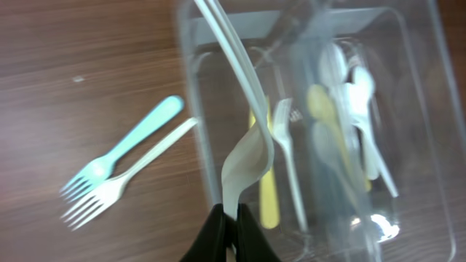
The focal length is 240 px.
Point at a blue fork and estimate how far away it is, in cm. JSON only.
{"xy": [95, 173], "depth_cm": 26.3}
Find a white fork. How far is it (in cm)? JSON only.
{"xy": [104, 196], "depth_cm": 26.4}
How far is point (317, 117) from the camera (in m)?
0.32
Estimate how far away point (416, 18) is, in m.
0.36
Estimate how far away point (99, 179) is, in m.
0.26
